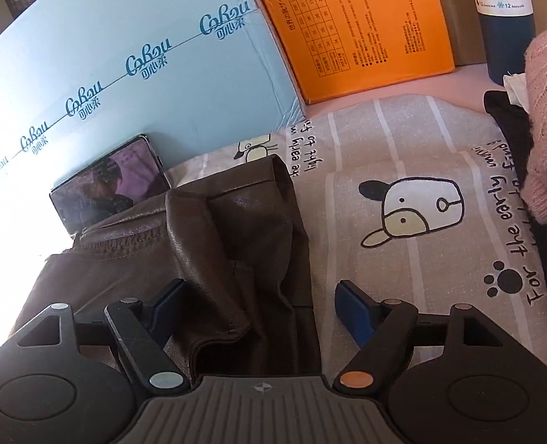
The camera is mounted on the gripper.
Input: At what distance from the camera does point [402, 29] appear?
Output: Approximately 28.5 cm.
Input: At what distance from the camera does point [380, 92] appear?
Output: Approximately 33.2 cm.
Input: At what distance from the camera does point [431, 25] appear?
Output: Approximately 27.2 cm.
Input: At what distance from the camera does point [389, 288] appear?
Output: Approximately 14.5 cm.
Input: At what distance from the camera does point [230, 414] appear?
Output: Approximately 5.0 cm.
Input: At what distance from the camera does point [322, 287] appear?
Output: Approximately 15.9 cm.
